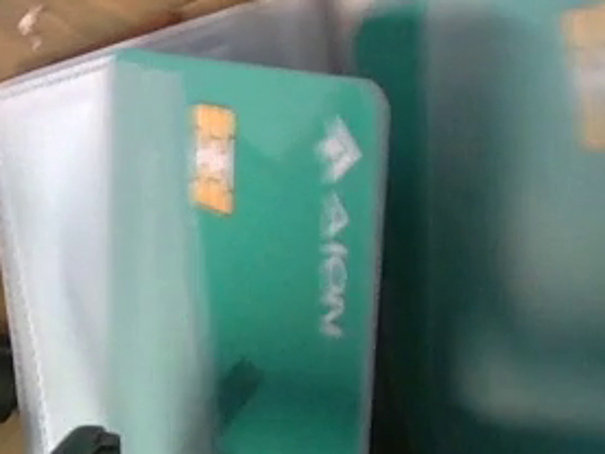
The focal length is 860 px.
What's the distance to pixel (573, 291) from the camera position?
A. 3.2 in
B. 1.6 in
A
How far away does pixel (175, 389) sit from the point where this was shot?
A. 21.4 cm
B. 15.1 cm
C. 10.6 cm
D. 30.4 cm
C
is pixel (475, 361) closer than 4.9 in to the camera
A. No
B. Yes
B
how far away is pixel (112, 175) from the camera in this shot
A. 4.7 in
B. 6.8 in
A
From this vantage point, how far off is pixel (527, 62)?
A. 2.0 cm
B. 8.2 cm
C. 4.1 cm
B
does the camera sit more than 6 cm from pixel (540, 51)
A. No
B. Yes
B
